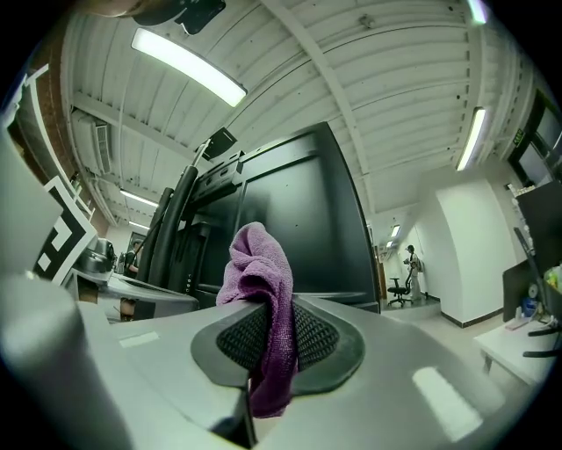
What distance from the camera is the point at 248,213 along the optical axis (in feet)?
1.125

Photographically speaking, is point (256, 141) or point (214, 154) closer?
point (214, 154)

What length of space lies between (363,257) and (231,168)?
1.152 feet

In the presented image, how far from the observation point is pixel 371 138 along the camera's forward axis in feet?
4.776

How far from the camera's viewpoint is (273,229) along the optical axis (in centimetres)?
28.2

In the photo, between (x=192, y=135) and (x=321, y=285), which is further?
(x=192, y=135)

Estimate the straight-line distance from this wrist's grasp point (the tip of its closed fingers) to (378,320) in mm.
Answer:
79

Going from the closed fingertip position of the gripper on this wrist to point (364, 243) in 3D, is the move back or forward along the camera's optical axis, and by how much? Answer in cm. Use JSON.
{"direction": "forward", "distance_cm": 8.9}

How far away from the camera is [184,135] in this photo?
55.92 inches

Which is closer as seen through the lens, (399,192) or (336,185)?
(336,185)

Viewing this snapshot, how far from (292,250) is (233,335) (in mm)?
189

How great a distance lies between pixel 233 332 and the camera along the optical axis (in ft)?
0.199

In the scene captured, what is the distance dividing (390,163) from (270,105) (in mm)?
2138

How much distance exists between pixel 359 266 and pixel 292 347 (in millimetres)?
153

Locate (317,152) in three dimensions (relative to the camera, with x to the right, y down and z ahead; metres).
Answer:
(0.098, -0.207, 0.328)

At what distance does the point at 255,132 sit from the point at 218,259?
182.1 centimetres

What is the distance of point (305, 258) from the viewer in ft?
0.743

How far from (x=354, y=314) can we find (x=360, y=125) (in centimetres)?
209.5

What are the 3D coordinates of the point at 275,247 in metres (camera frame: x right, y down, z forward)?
(-0.006, 0.018, 0.122)

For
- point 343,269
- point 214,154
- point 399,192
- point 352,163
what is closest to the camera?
point 343,269

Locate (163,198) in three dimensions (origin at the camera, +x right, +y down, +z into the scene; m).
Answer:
(-0.519, -0.133, 0.467)

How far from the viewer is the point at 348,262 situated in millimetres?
195

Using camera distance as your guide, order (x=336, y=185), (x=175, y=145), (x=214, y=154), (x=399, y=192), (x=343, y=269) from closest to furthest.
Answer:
(x=343, y=269) → (x=336, y=185) → (x=214, y=154) → (x=175, y=145) → (x=399, y=192)

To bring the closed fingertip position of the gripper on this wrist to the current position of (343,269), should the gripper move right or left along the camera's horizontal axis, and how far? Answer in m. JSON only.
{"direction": "right", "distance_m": 0.105}

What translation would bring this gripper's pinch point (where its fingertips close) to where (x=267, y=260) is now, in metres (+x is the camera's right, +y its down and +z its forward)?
(-0.005, -0.025, 0.007)

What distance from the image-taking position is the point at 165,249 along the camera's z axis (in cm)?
29.3

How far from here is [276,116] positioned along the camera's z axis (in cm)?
133.3
